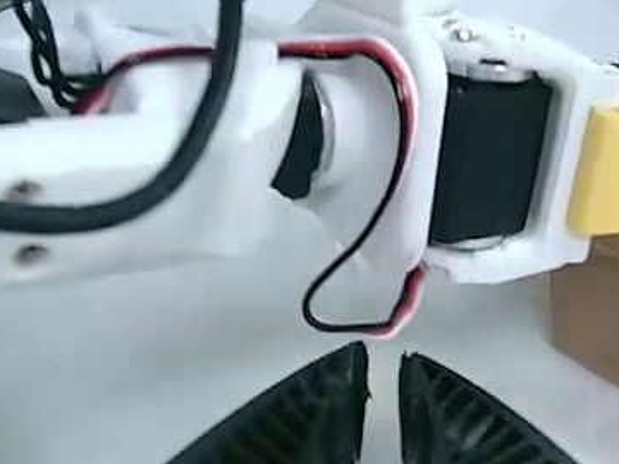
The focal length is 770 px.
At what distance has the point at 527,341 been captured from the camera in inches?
10.69

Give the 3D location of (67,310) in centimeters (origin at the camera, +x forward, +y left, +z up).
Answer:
(33.7, 9.8, -3.2)

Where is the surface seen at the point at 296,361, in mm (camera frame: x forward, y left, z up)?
(288, 5, -48)

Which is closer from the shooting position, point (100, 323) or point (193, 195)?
point (193, 195)

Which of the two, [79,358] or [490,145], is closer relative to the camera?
[490,145]

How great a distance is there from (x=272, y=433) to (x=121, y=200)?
3.9 centimetres

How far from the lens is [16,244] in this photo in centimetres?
11.9

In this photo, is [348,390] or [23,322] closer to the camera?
[348,390]

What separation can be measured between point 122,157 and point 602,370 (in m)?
0.190

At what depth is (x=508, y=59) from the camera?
0.448 ft

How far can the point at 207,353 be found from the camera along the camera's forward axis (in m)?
0.301

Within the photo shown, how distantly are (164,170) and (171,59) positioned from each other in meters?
0.028

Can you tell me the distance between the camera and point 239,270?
0.335 meters

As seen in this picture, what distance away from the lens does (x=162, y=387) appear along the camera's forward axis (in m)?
0.292

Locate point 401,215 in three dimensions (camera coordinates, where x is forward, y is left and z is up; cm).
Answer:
(14.0, -1.7, 0.3)

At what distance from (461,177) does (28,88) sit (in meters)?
0.077

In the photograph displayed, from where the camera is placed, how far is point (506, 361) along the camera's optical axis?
26.6cm

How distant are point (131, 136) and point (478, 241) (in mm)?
67

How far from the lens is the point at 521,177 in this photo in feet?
0.478

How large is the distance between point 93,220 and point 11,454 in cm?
20.0

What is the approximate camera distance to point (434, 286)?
30.3 cm
